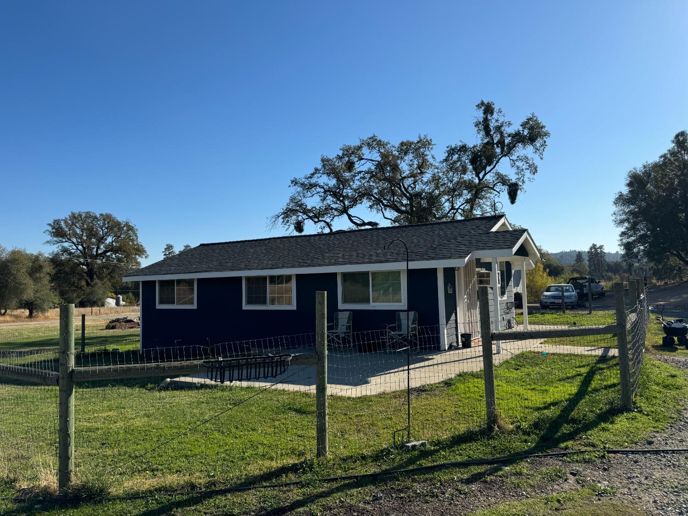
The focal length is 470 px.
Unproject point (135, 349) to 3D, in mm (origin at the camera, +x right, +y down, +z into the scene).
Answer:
(-7640, 3353, 17172)

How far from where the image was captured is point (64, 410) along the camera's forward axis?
3869 mm

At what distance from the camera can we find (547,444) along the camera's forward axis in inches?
181

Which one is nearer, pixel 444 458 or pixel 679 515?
pixel 679 515

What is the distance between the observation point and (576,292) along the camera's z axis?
91.2 feet

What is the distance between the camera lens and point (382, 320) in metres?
12.6

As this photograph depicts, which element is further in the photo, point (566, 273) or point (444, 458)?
point (566, 273)

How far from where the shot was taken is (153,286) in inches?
672

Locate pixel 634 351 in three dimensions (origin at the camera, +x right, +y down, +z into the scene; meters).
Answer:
(4.27, 1.38, 6.88)

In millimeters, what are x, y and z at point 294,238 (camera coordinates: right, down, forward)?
(-1864, -722, 17516)

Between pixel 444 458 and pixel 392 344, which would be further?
pixel 392 344

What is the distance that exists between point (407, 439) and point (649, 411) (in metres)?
3.04

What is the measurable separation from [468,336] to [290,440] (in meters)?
6.38

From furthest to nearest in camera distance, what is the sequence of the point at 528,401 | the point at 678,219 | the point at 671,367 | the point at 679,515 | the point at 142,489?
the point at 678,219
the point at 671,367
the point at 528,401
the point at 142,489
the point at 679,515

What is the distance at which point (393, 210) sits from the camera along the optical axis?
32.7m

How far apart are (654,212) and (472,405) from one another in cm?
4260

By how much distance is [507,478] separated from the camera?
152 inches

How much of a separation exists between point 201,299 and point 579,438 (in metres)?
13.3

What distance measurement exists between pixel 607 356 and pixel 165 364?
9065mm

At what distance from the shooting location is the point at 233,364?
4.29 metres

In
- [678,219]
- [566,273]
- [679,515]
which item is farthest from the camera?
[566,273]

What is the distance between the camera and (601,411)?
555 centimetres

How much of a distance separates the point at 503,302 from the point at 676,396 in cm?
906
